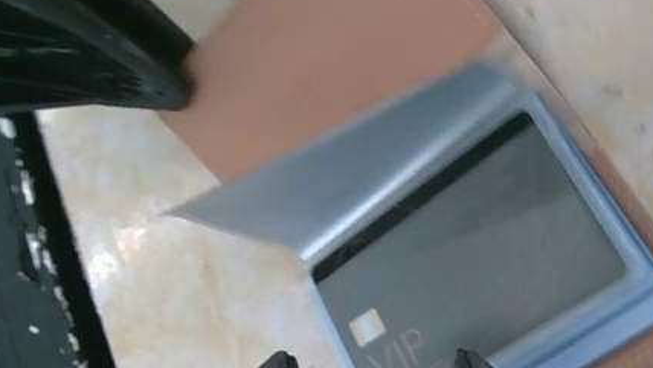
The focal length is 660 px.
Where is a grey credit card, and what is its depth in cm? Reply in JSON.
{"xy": [490, 254], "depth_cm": 18.8}
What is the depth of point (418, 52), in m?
0.192
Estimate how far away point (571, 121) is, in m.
0.187
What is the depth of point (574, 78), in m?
0.187
